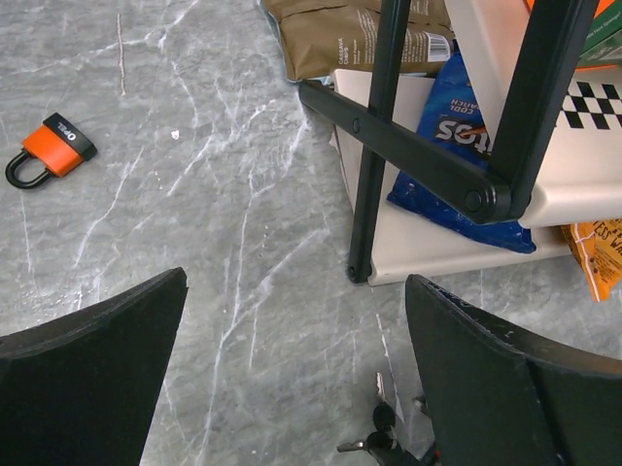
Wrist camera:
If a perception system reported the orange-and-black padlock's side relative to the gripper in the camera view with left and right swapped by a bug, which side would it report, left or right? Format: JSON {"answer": "right"}
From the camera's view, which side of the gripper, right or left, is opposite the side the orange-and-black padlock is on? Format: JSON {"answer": "right"}
